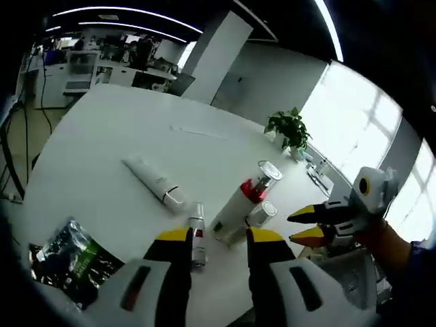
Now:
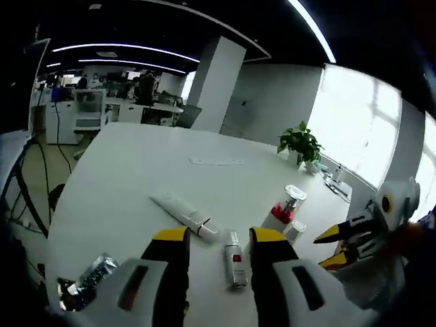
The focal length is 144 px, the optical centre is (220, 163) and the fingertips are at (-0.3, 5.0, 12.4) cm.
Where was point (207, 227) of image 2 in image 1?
[172, 196]
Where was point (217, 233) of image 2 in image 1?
[182, 203]
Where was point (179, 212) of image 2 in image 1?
[147, 176]
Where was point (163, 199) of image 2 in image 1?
[135, 162]
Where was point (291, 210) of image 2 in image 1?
[263, 189]
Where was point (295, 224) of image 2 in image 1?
[265, 206]
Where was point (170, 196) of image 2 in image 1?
[142, 160]
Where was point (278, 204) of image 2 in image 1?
[250, 180]
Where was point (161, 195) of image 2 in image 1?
[134, 158]
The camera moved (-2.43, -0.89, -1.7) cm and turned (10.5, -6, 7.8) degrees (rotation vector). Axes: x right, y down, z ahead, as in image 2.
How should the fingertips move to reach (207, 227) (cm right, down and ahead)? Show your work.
In image 1: (172, 196)
Lens distortion: too large to triangulate
Depth by eye ≈ 25.9 cm
Right of the camera ≈ -2.6 cm
Down from the camera ≈ 12.5 cm
From the fingertips = (right, down, depth) - fingertips = (-2.6, 12.5, 25.9) - (-0.3, 5.0, 12.4) = (-2.3, 7.5, 13.5) cm
Between the fingers? no
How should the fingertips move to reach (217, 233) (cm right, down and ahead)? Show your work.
In image 1: (182, 203)
Lens distortion: too large to triangulate
Depth by eye ≈ 25.7 cm
Right of the camera ≈ -0.6 cm
Down from the camera ≈ 13.5 cm
From the fingertips = (right, down, depth) - fingertips = (-0.6, 13.5, 25.7) - (-0.3, 5.0, 12.4) = (-0.3, 8.5, 13.3) cm
Between the fingers? no
